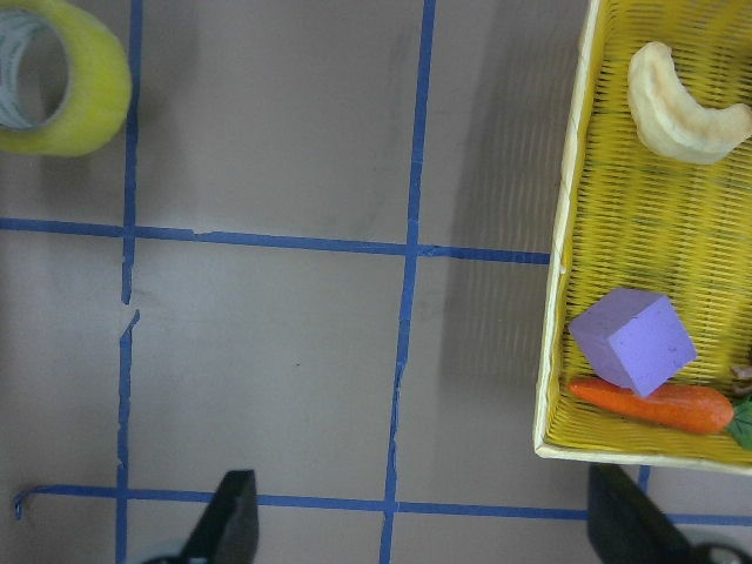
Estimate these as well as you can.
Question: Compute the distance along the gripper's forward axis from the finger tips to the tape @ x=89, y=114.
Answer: About 23.8 cm

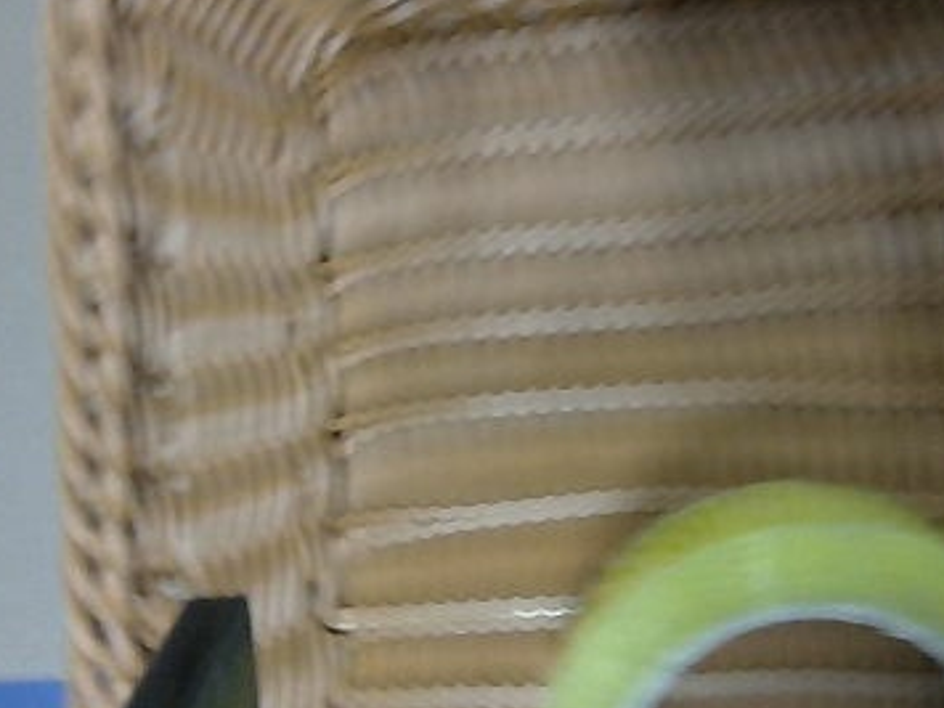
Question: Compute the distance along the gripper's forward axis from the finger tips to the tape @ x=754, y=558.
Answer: About 7.2 cm

